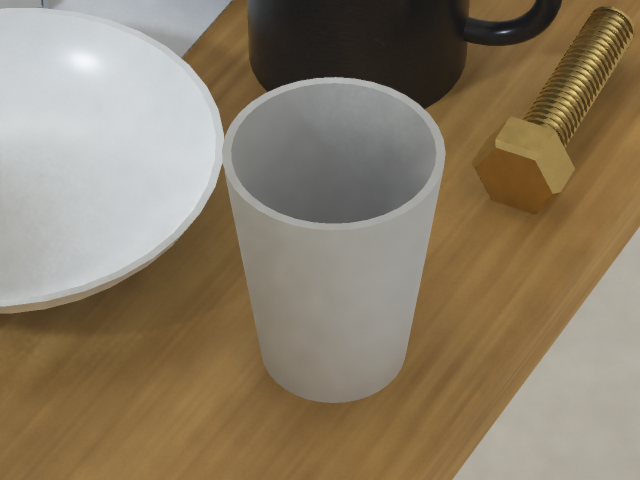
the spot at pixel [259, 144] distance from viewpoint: 86.3 cm
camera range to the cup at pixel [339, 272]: 83.0 cm
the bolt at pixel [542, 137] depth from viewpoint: 93.8 cm
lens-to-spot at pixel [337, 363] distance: 87.0 cm
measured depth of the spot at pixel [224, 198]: 96.1 cm
